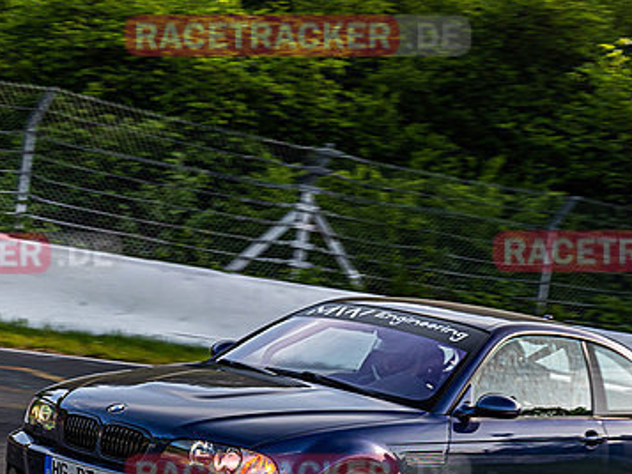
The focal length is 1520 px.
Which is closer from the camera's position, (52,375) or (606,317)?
(52,375)

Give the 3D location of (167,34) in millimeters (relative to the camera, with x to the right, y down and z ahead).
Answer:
(-2138, -2910, 21999)

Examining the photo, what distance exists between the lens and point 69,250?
55.8ft

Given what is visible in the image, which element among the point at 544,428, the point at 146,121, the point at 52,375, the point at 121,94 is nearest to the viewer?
the point at 544,428

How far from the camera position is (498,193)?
65.9 ft

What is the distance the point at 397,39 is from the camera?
2505 cm

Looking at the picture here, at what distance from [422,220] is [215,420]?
12.3 m

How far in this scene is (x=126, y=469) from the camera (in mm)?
7138

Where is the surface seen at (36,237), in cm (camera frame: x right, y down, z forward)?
(-314, 1, 1706)

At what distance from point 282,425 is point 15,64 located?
16.2 meters

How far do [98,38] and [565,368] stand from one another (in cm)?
1448

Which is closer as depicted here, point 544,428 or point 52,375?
point 544,428

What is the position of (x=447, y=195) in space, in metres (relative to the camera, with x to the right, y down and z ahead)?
(1.69, -0.54, 19.76)

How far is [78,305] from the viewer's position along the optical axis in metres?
16.8

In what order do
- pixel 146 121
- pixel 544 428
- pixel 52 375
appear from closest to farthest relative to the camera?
pixel 544 428 → pixel 52 375 → pixel 146 121

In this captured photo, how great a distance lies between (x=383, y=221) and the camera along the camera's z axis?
1887 cm

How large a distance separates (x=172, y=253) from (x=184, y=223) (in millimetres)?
394

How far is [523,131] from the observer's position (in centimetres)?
2410

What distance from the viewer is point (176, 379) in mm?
7920

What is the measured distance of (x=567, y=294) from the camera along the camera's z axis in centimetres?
2010

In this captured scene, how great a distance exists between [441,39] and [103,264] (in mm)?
9761

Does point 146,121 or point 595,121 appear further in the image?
point 595,121

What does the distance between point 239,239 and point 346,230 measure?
138cm
